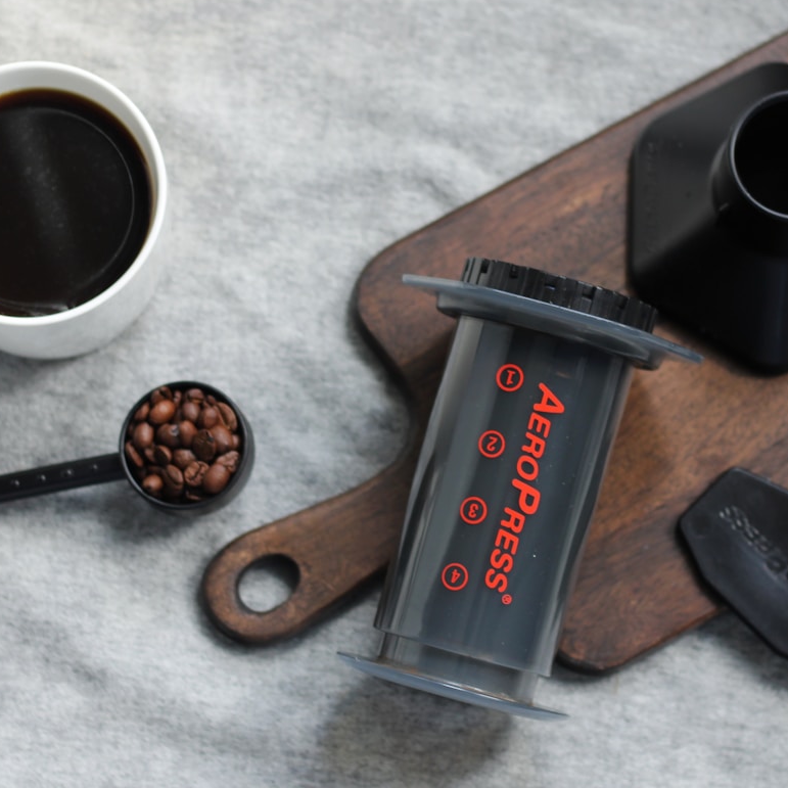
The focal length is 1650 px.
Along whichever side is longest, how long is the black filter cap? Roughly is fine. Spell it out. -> six centimetres
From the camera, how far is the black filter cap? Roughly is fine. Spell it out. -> fifty-two centimetres
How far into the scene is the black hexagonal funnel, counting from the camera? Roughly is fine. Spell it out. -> fifty-five centimetres
